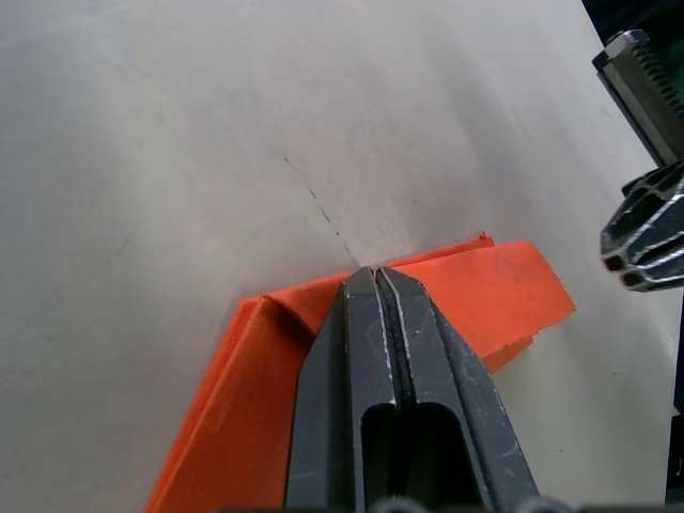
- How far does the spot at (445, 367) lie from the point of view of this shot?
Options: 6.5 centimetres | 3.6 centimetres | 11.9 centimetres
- 6.5 centimetres
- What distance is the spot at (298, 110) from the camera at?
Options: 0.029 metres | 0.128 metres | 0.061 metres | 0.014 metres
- 0.128 metres
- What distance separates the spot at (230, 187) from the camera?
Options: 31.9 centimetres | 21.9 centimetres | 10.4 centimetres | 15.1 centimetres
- 10.4 centimetres
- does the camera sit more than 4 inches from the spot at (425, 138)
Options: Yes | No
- Yes
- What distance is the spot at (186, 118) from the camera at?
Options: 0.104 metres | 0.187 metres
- 0.104 metres
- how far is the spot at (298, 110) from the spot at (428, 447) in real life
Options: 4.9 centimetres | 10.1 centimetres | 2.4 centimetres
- 10.1 centimetres
